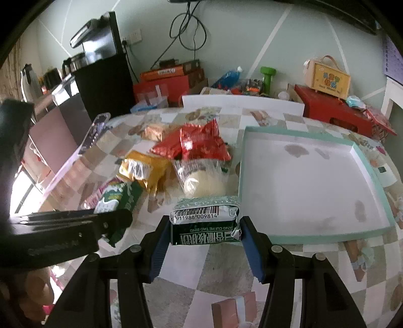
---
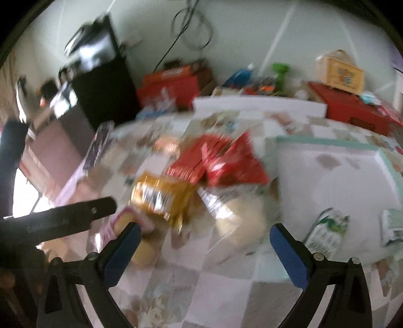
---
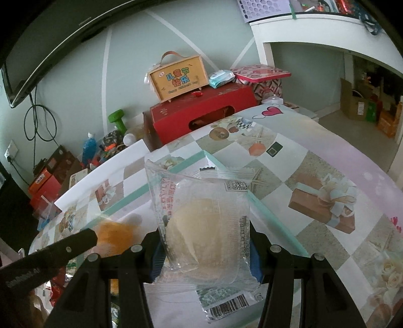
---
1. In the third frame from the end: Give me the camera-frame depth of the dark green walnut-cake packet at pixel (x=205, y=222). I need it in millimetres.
approximately 105 mm
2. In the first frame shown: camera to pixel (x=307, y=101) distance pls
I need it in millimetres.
approximately 413 mm
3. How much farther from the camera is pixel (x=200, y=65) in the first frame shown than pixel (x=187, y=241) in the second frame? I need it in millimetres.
444 mm
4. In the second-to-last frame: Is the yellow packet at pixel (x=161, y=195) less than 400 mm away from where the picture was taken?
yes
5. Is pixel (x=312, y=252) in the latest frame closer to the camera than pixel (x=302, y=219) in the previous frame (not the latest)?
yes
